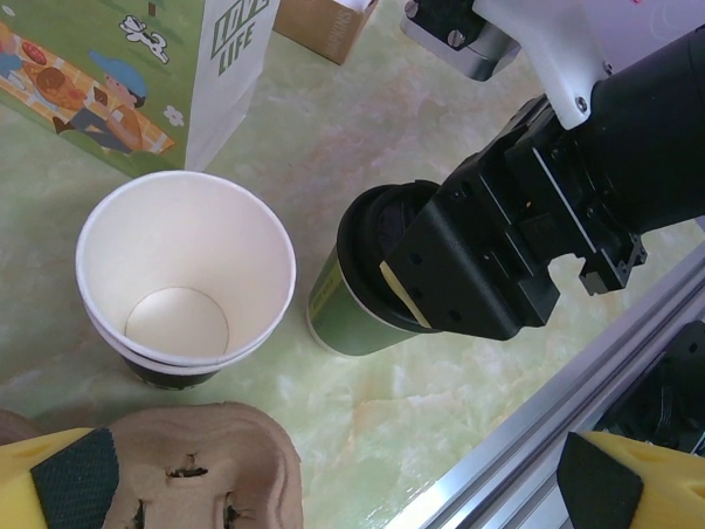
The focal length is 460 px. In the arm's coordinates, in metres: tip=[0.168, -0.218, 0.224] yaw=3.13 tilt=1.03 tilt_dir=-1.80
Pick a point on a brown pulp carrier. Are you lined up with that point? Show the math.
Brown pulp carrier: pixel (179, 479)
Spot straight below the gripper: (217, 482)
Offset right in the picture ≈ -0.021 m
Offset up in the picture ≈ 0.001 m
Picture right, in the arm's axes = (cos(yaw), sin(yaw)) = (cos(3.13), sin(3.13)) = (-1.000, 0.012)
Picture up, in the arm's axes = (-sin(yaw), cos(yaw)) = (-0.012, -1.000)
Move = offset right × picture right + offset up × picture up = -0.021 × (-1.000, 0.012) + 0.001 × (-0.012, -1.000) = (0.021, -0.001) m
New position = tip + move = (0.168, -0.218) + (0.021, -0.001) = (0.189, -0.219) m
Distance to move = √(0.021² + (-0.001)²) = 0.021 m
Lined up (within 0.02 m)? 0.021 ≥ 0.02, so no
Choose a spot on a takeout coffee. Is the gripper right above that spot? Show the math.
Takeout coffee: pixel (348, 322)
Spot straight below the gripper: (217, 482)
Offset right in the picture ≈ 0.060 m
Offset up in the picture ≈ 0.088 m
Picture right, in the arm's axes = (cos(yaw), sin(yaw)) = (cos(3.13), sin(3.13)) = (-1.000, 0.012)
Picture up, in the arm's axes = (-sin(yaw), cos(yaw)) = (-0.012, -1.000)
Move = offset right × picture right + offset up × picture up = 0.060 × (-1.000, 0.012) + 0.088 × (-0.012, -1.000) = (-0.061, -0.087) m
New position = tip + move = (0.168, -0.218) + (-0.061, -0.087) = (0.107, -0.305) m
Distance to move = √((-0.061)² + (-0.087)²) = 0.106 m
Lined up (within 0.02 m)? 0.106 ≥ 0.02, so no
